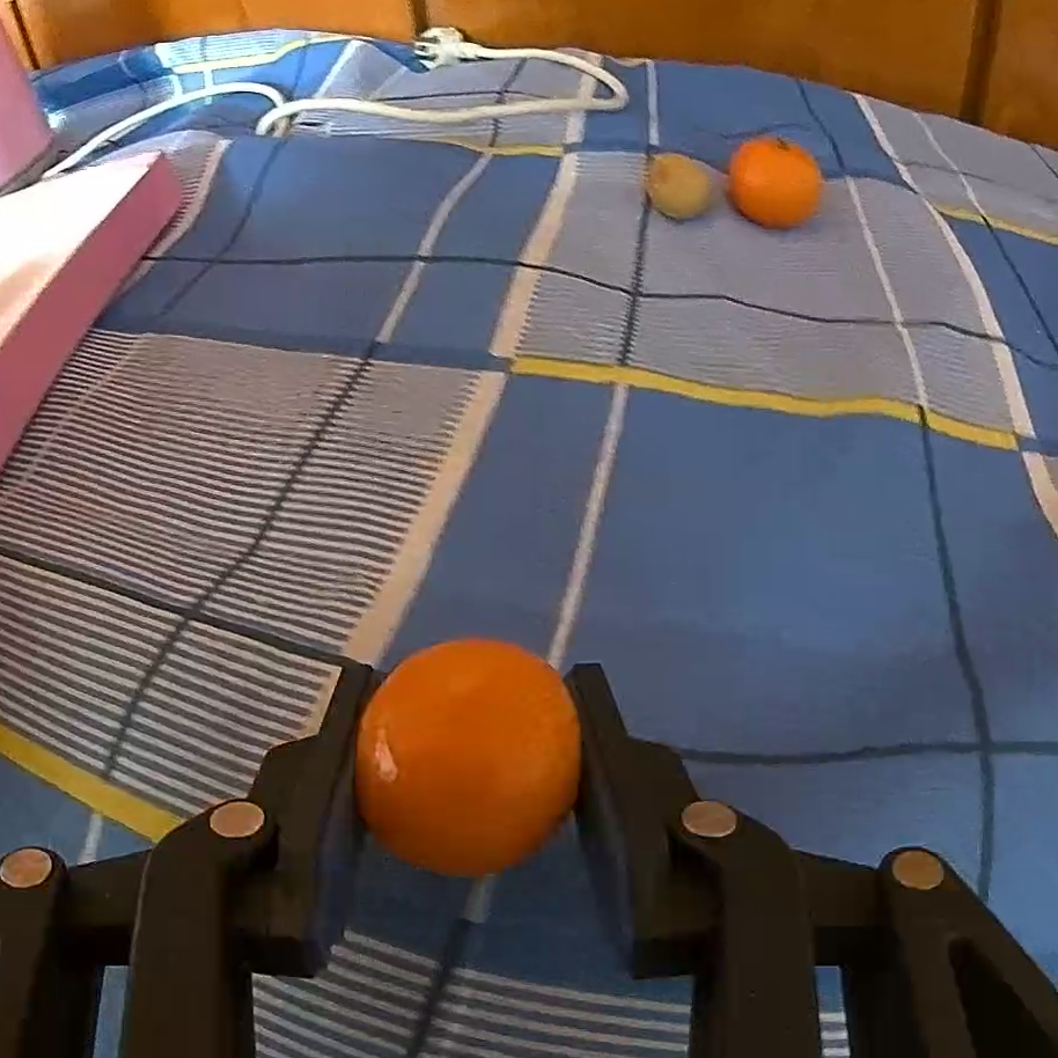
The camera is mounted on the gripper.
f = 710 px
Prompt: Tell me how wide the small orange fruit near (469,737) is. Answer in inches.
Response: Approximately 1.2 in.

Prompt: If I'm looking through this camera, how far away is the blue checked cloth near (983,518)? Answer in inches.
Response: Approximately 6.0 in.

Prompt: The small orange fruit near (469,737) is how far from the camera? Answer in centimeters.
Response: Approximately 9.0 cm.

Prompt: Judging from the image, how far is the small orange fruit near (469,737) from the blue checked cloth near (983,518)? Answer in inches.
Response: Approximately 6.0 in.

